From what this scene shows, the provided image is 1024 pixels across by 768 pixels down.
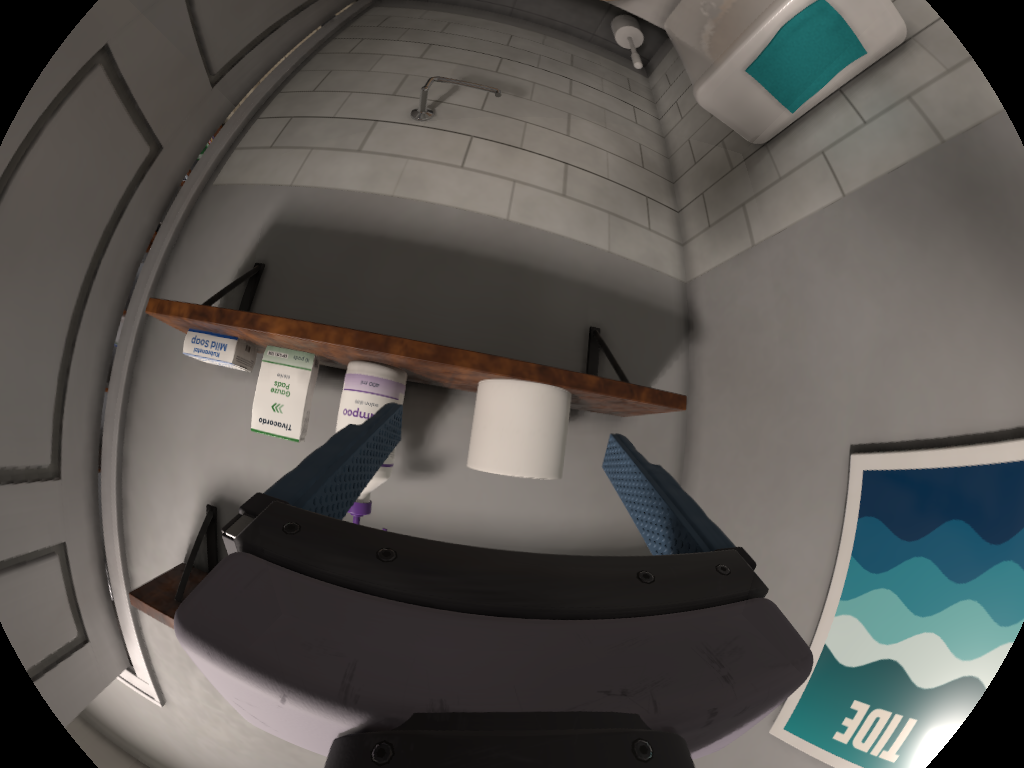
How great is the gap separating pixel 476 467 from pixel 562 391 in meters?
0.122

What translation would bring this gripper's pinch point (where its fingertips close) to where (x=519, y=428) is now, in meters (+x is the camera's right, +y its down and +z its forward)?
(0.012, 0.012, 0.134)

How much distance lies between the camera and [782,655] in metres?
0.036

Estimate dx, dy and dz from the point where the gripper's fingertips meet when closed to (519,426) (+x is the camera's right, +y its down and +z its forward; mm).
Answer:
(12, 10, 134)

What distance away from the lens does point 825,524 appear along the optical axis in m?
0.270

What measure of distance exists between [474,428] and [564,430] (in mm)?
99

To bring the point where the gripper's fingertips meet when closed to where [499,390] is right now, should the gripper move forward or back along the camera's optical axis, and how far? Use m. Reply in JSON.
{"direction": "forward", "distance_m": 0.148}

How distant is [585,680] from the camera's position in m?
0.039

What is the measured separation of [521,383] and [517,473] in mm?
91

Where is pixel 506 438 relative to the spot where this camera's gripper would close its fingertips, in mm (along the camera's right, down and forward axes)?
(-1, 22, 134)

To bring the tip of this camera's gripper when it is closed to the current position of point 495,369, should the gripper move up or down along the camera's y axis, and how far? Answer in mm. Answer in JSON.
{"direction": "up", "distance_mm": 47}

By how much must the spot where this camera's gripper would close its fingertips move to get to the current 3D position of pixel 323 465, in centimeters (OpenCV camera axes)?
(-6.6, -0.3, -9.5)

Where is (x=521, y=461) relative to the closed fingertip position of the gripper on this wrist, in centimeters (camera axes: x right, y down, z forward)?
(1.4, 4.4, 12.8)

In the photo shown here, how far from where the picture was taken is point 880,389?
0.752 ft

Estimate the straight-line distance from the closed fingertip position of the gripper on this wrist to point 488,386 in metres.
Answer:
0.164

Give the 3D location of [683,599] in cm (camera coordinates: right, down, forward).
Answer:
(3.8, 4.8, 5.8)

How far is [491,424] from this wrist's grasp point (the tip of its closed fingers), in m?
0.145

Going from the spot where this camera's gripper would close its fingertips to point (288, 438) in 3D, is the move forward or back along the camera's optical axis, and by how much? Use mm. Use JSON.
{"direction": "forward", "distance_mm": 120}

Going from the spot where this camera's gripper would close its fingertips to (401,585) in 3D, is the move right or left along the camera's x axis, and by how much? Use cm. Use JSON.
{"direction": "left", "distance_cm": 1.7}

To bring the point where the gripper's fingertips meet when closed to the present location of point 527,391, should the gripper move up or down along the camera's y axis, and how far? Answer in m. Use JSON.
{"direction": "up", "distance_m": 0.025}
